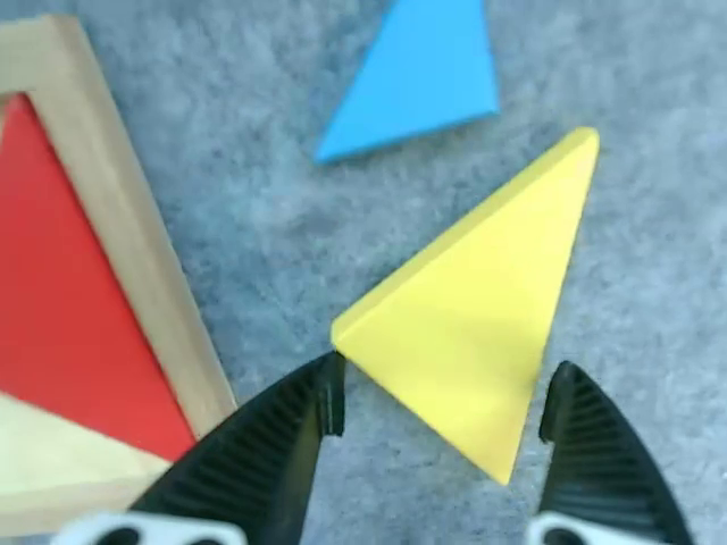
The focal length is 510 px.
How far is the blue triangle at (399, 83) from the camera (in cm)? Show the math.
Physical size ≈ 1.8 cm
Endpoints: (382, 24), (414, 135)
Apparent size = √((414 - 382)² + (135 - 24)²) = 116 px
Distance from the camera = focal length × physical size / apparent size = 510 × 1.8 / 116 = 7.9 cm
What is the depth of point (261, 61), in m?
0.09
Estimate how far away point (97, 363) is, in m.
0.11
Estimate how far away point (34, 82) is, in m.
0.09
